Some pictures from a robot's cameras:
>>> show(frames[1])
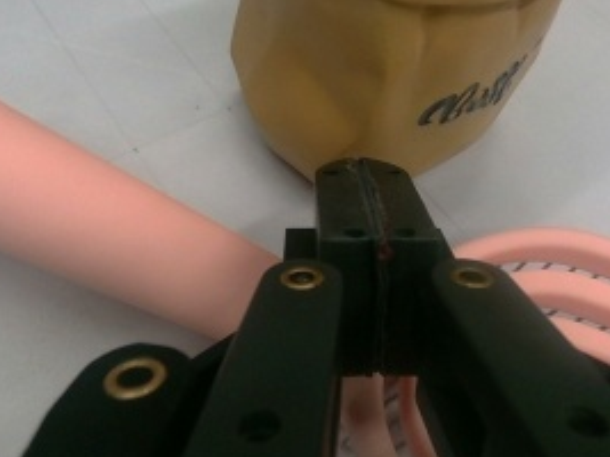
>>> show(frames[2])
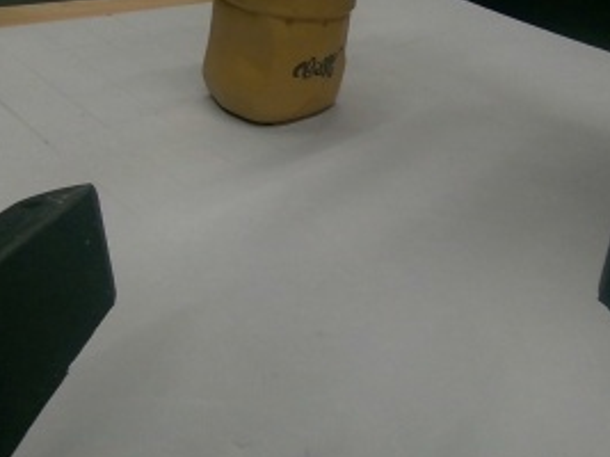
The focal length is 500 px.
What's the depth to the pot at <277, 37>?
I'd say 256 mm.
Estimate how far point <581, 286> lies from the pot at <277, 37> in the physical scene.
About 189 mm.
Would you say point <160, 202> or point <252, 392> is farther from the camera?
Point <160, 202> is deeper.
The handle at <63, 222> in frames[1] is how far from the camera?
99 mm from the camera.
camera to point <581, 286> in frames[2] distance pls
That's 210 mm.
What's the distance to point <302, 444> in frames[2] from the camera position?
Approximately 142 mm.
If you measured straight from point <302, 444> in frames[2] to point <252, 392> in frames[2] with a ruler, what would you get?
Roughly 23 mm in a straight line.
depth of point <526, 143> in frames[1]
Point <526, 143> in frames[1] sits about 156 mm away.
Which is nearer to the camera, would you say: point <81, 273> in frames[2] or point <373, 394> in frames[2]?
It looks like point <81, 273> in frames[2] is nearer.
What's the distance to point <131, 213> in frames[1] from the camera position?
100 mm, roughly.
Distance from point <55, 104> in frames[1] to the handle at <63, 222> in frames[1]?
Roughly 67 mm in a straight line.
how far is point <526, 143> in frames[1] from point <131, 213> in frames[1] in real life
About 122 mm, straight-line.
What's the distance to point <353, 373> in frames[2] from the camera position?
Its depth is about 163 mm.
